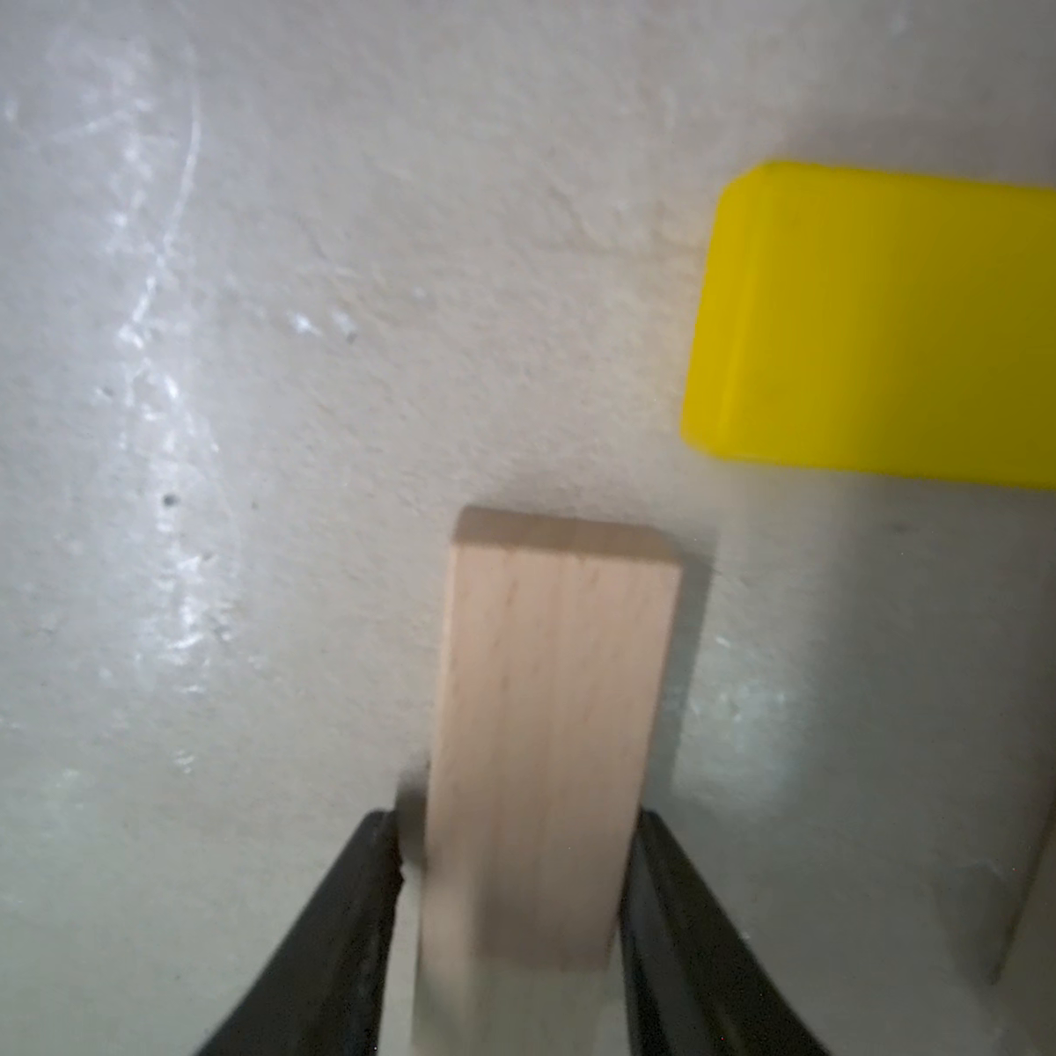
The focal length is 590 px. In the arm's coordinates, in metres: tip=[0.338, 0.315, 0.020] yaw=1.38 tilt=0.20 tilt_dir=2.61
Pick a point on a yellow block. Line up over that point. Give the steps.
Yellow block: pixel (938, 327)
Going straight down, the gripper lands at: (514, 861)
Gap right in the picture ~ 0.046 m
Gap up in the picture ~ 0.076 m
Picture right, in the arm's axes = (cos(yaw), sin(yaw)) = (cos(1.38), sin(1.38)) = (0.190, 0.982)
Picture up, in the arm's axes = (-sin(yaw), cos(yaw)) = (-0.982, 0.190)
Move = gap right * picture right + gap up * picture up = 0.046 * (0.190, 0.982) + 0.076 * (-0.982, 0.190) = (-0.066, 0.060) m
Goal = tip + move = (0.338, 0.315) + (-0.066, 0.060) = (0.272, 0.375) m
Distance to move = sqrt((-0.066)**2 + 0.060**2) = 0.089 m
Lined up to begin with (within 0.02 m)? 0.089 >= 0.02, so no
